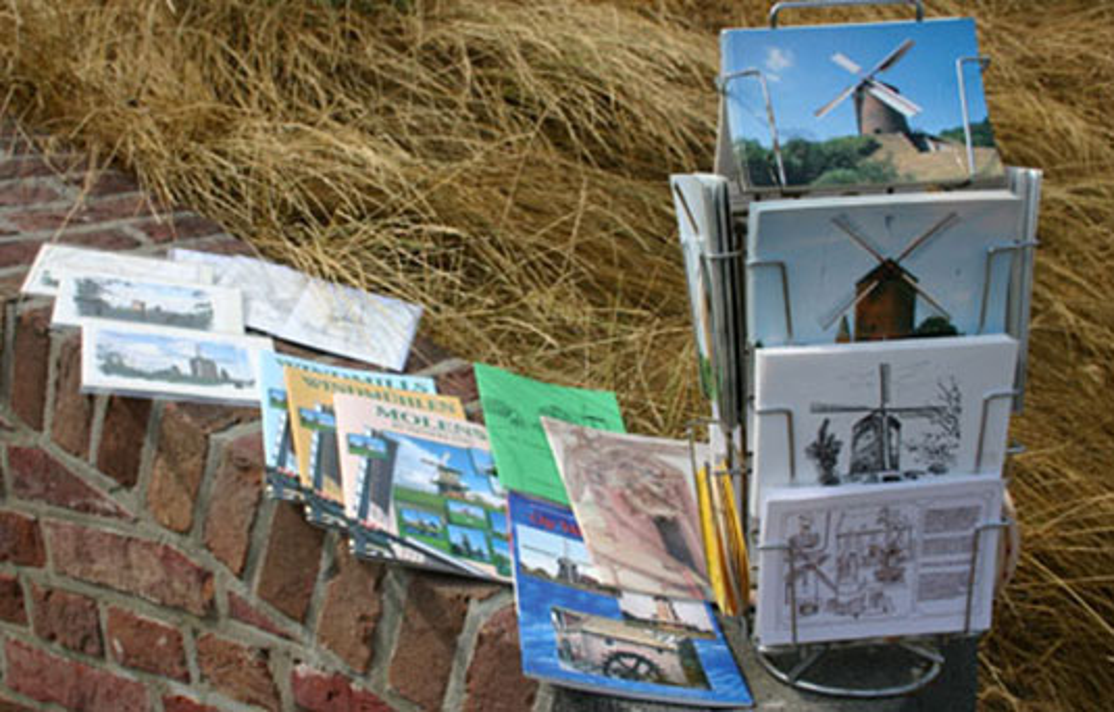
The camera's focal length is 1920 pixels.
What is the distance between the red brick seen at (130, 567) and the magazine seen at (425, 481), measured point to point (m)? 0.30 metres.
